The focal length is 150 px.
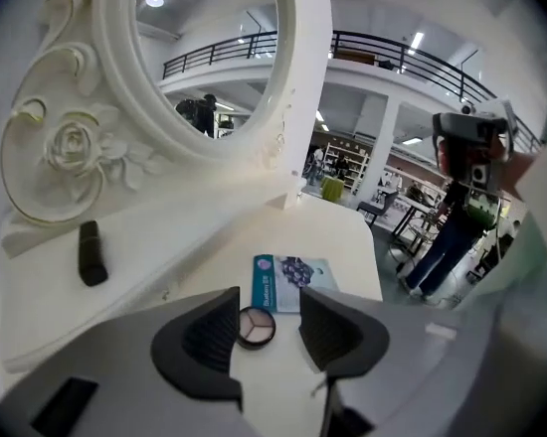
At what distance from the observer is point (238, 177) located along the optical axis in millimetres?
391

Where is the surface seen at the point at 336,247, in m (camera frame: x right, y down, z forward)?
(0.159, 0.074, 0.362)

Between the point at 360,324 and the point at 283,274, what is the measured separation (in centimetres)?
21.3

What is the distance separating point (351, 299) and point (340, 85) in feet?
11.462

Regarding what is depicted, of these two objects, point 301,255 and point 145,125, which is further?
point 301,255

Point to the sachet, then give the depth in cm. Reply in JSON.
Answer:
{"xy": [290, 282], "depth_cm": 23.7}

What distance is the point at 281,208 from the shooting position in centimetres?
50.0

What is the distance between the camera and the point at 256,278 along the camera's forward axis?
23.2 cm

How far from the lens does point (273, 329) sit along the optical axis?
6.13 inches

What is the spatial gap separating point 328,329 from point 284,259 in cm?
22.7

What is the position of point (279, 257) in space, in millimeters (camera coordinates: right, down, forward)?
(13, 77, 288)

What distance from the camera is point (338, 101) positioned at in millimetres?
2936

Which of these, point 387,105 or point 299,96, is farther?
point 387,105

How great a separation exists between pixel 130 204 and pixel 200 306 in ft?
0.631

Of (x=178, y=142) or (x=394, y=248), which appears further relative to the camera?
(x=394, y=248)

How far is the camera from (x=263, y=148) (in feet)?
1.471

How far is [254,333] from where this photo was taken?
0.148m

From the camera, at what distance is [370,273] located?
29.3 centimetres

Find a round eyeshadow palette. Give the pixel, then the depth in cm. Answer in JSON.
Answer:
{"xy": [257, 328], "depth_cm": 15.4}

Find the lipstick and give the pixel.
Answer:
[91,252]
